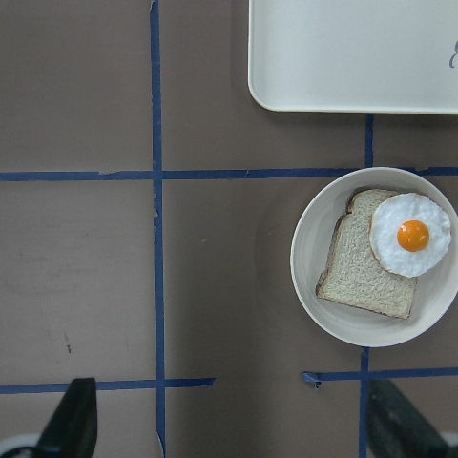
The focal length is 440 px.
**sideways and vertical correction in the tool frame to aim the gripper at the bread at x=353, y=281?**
Right by 161 mm, down by 35 mm

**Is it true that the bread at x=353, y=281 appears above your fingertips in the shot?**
Yes

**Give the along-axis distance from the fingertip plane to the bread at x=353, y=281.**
327 mm

